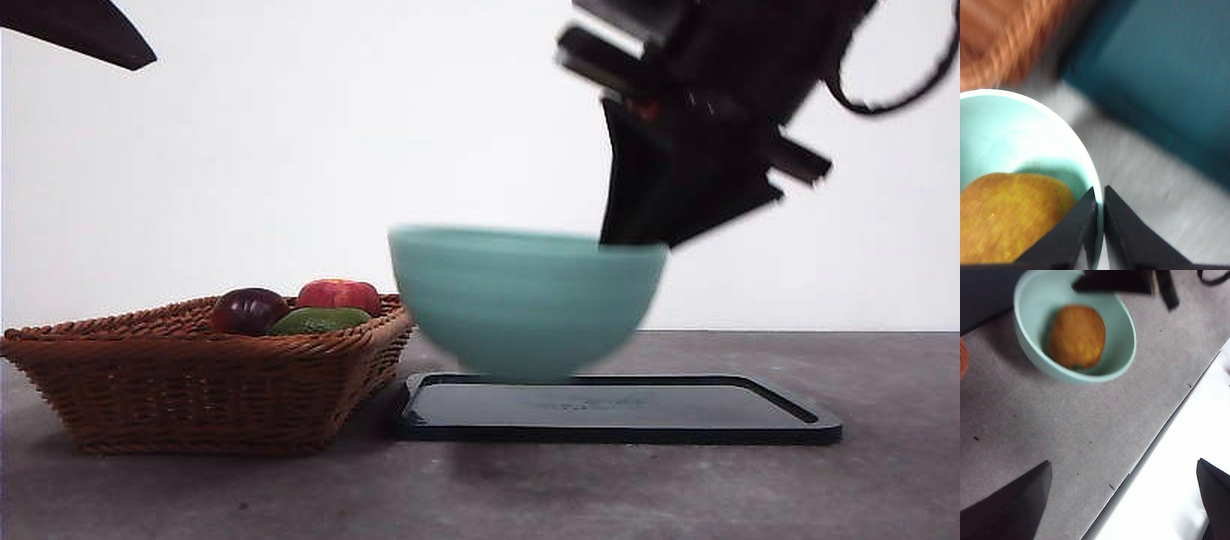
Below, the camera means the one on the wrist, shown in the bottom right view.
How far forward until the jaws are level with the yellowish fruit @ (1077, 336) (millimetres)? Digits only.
177
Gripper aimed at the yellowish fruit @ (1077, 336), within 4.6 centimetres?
no
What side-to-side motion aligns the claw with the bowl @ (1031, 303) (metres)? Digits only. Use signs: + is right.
-0.099
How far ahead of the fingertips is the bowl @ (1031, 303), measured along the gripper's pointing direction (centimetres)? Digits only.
18.4
